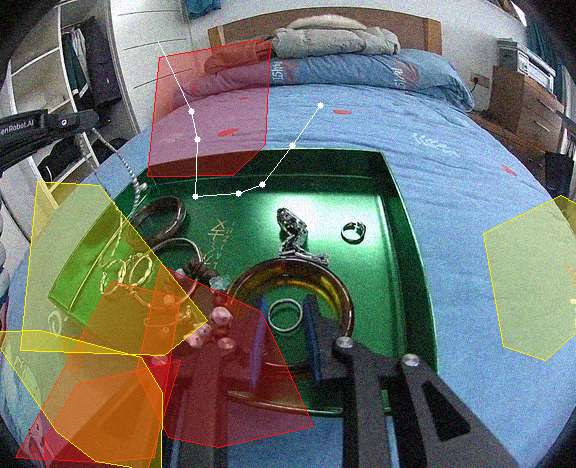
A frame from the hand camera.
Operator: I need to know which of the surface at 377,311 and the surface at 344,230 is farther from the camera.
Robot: the surface at 344,230
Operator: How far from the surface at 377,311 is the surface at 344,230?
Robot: 7.2cm
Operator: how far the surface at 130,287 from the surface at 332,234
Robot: 17.0cm
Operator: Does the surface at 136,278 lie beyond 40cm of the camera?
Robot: no
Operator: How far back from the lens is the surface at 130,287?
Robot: 14.4cm
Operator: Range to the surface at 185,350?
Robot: 11.7cm
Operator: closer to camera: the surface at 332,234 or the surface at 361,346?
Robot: the surface at 361,346
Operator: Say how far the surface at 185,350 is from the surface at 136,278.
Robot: 8.4cm
